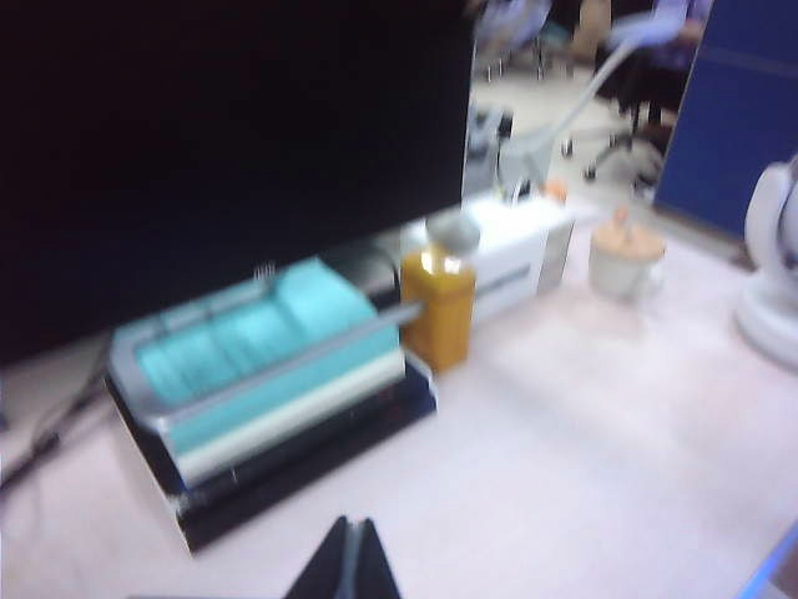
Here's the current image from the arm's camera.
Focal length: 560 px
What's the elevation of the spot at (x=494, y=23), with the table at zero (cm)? 39.5 cm.
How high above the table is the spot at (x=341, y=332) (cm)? 10.1 cm.
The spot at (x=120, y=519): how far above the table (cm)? 0.0 cm.
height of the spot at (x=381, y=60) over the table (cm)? 36.7 cm.
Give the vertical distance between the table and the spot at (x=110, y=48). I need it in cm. 40.2 cm.
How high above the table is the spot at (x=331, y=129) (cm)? 31.5 cm.
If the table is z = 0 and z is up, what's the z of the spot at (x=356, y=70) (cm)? 36.2 cm.
